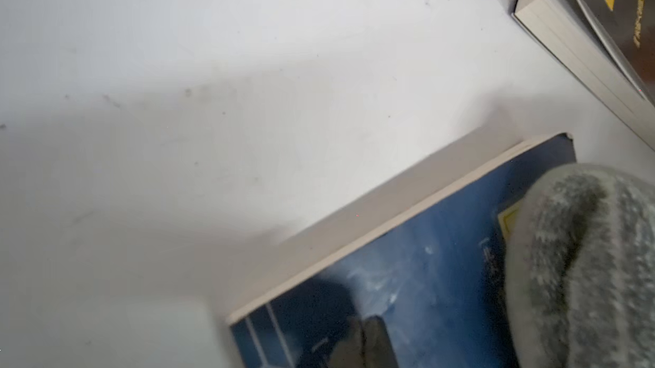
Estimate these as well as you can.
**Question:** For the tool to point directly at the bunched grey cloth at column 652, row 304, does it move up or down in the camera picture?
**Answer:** Up, in the camera frame.

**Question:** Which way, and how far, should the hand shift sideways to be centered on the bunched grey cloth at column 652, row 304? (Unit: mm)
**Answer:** My estimate is 72 mm right.

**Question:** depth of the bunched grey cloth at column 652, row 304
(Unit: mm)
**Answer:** It's 88 mm away.

